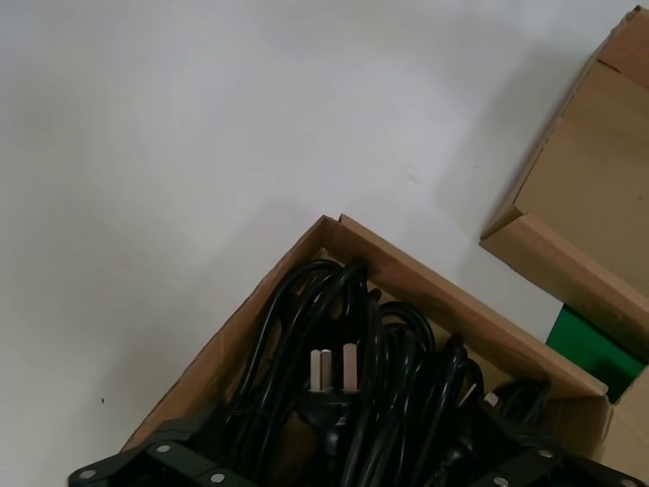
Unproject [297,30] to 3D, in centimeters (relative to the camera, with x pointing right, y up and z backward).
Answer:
(-2.5, 18.7, -34.4)

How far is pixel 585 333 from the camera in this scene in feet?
0.911

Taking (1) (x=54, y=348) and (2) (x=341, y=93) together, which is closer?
(1) (x=54, y=348)

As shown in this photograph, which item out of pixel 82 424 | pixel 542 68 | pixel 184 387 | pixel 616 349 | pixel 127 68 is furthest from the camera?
pixel 542 68

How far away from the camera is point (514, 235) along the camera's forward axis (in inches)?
10.06

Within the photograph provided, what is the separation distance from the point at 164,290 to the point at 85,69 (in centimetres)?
19.4

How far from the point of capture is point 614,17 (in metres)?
0.395

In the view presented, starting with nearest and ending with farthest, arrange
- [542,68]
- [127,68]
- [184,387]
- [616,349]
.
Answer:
[184,387], [616,349], [127,68], [542,68]

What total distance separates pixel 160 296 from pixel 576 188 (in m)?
0.325

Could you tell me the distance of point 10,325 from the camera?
0.240m

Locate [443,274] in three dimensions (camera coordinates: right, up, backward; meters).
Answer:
(0.083, -0.020, -0.281)

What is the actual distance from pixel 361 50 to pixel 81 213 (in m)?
0.258

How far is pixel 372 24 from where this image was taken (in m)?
0.356

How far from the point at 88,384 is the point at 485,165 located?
0.317 metres

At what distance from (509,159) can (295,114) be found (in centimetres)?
17.7

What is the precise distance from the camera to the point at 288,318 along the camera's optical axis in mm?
224

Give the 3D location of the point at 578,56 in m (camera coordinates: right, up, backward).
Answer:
(0.238, 0.180, -0.371)

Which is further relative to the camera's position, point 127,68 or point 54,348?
point 127,68

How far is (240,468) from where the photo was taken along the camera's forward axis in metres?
0.198

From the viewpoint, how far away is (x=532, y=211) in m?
0.305

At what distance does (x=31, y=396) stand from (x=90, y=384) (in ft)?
0.106

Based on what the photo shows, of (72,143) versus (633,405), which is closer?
(633,405)

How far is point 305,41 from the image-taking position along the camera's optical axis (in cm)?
34.1
